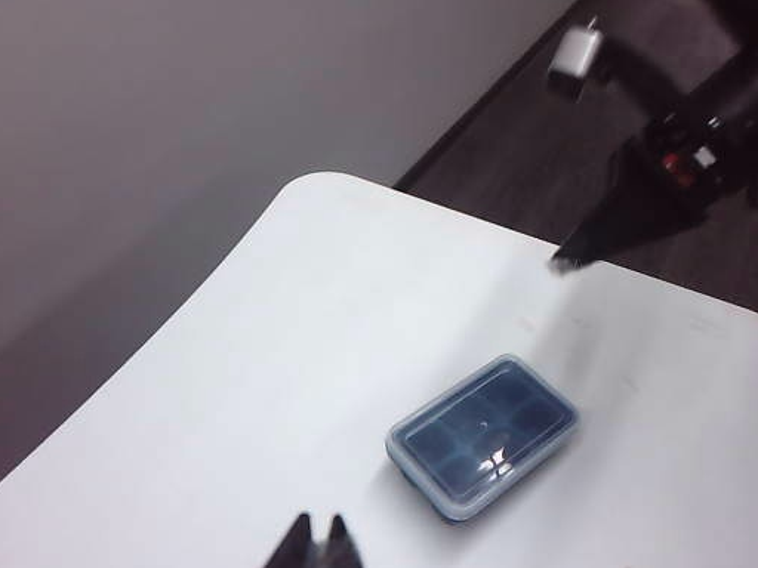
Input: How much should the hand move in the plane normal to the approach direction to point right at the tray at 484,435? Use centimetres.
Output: The alignment correction needed for the tray at 484,435 in the gripper's frame is 6.9 cm right and 20.6 cm down.
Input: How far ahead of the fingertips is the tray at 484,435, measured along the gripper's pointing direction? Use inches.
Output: Ignoring sideways offset, the tray at 484,435 is ahead of the fingertips along the approach axis by 9.6 in.
